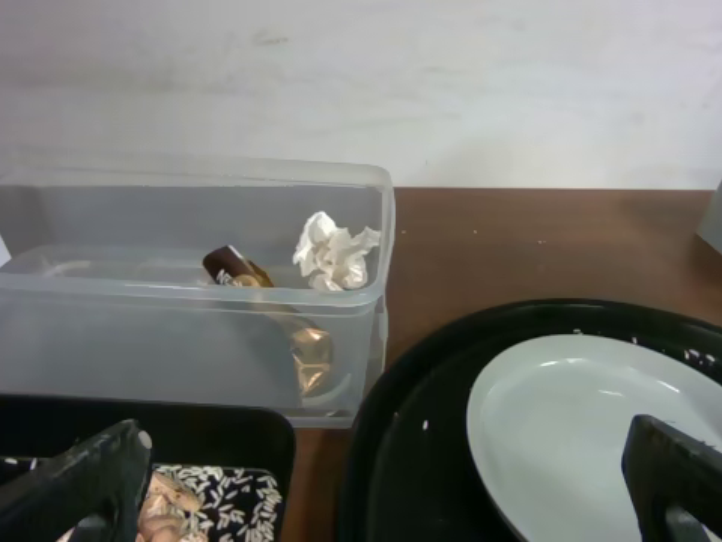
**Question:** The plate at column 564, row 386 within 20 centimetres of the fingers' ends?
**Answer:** no

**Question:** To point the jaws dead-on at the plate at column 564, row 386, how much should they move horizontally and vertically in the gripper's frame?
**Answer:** 12.2 centimetres to the right; 15.0 centimetres down

